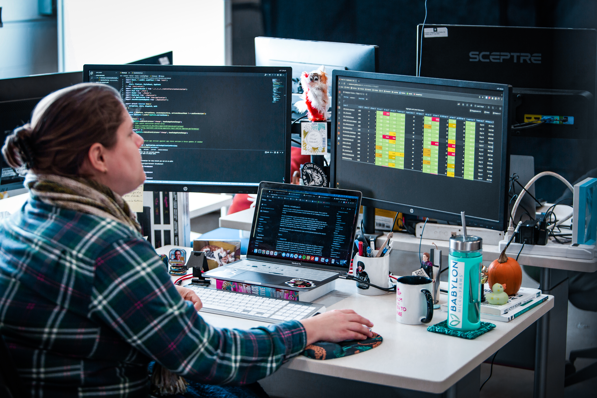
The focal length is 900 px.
Query: How far from the camera would you say the macbook pro laptop is, in meters?
Result: 2.2 m
Query: Please estimate the real-world length of the hp monitor with code at (206, 124), taking its longest visible dimension. Measure in meters.
Result: 0.6 m
Query: Does the hp monitor with spreadsheet at (422, 145) measure wider than 0.58 m across? Yes or no?
Result: no
Query: Say which is more distant from the camera: the teal water bottle or the hp monitor with spreadsheet at (422, 145).
Result: the hp monitor with spreadsheet
Query: From where this photo was taken, how far away is the green plaid scarf, in meters?
Result: 1.7 m
Query: More than 0.04 m wide: is that true of the teal water bottle? Yes or no?
Result: yes
